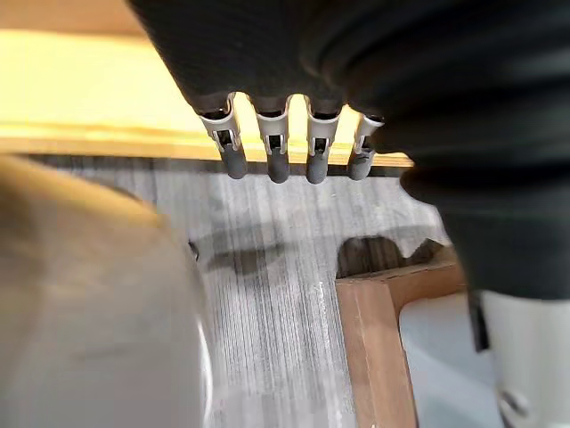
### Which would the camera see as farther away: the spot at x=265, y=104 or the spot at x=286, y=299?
spot at x=286, y=299

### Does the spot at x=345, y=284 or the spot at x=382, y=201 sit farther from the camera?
spot at x=382, y=201

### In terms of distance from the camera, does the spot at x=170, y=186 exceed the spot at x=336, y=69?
yes

